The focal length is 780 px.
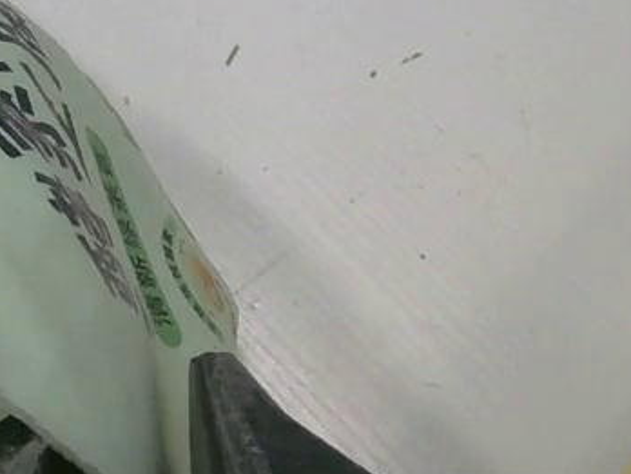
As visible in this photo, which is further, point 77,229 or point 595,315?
point 595,315

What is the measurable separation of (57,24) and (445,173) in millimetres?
190

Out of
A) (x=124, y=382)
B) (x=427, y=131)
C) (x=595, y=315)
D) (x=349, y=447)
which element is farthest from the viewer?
(x=427, y=131)

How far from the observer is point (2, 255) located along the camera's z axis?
0.107 m

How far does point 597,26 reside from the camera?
36.1 cm

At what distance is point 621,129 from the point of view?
34.2 cm

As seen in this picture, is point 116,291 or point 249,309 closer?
point 116,291

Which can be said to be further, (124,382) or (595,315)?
(595,315)

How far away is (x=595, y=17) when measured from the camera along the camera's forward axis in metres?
0.363

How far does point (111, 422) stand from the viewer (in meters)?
0.107

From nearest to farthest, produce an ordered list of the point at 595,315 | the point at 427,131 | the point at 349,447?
1. the point at 349,447
2. the point at 595,315
3. the point at 427,131

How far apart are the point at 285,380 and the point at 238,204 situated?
0.076 m

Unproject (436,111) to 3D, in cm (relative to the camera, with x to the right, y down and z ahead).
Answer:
(4.8, -5.2, 34.4)

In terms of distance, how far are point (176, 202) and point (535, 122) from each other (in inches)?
5.89

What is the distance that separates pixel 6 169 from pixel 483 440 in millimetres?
219

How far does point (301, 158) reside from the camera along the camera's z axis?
1.094 ft

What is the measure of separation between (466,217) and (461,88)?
0.060 meters

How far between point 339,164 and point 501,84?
7.6 centimetres

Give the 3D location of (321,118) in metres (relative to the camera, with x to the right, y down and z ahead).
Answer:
(0.001, -0.050, 0.341)

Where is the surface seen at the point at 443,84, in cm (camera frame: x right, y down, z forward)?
(5.2, -6.4, 34.9)

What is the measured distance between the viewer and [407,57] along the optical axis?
354 mm

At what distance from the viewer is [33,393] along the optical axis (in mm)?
98

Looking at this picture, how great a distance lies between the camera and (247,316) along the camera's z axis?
1.003 ft
